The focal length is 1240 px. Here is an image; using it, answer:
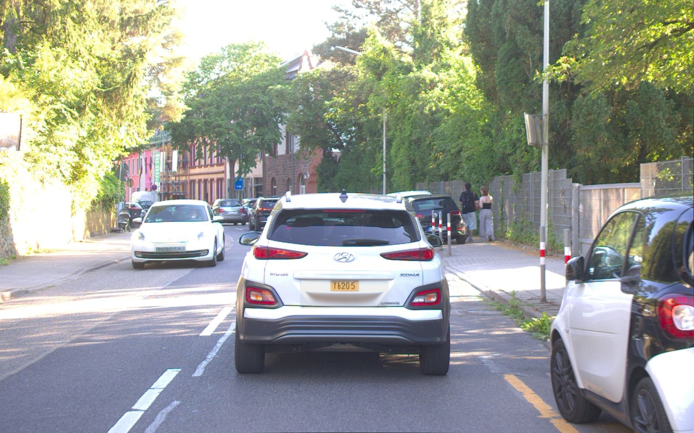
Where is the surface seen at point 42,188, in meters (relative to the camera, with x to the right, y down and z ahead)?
(-8.09, -0.64, 33.13)

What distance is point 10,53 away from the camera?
39.1 metres

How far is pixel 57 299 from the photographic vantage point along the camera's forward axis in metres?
19.5

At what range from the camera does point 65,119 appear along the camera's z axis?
3518 centimetres

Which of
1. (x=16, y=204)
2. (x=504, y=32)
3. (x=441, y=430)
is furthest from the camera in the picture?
(x=504, y=32)

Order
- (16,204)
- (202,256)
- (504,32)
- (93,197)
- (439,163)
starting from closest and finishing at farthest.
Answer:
1. (202,256)
2. (16,204)
3. (504,32)
4. (93,197)
5. (439,163)

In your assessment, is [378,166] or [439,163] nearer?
[439,163]

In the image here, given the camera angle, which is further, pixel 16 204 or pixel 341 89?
pixel 341 89

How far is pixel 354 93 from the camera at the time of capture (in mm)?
67216

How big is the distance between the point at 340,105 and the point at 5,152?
43.7 meters

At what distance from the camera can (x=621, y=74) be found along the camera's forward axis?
18.4 meters

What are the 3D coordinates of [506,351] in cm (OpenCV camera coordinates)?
(166, 142, 1267)

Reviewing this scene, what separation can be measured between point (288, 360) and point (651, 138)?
21967 millimetres

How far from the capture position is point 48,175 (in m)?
34.5

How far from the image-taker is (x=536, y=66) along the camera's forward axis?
31.1m

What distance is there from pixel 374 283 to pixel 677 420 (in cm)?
381

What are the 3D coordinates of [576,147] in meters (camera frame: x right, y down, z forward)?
(5.70, -1.59, 30.44)

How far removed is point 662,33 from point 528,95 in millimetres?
13815

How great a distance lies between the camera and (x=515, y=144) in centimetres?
3379

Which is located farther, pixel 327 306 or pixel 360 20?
pixel 360 20

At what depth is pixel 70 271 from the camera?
25862mm

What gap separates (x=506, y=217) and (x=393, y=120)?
93.0ft

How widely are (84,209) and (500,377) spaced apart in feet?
103
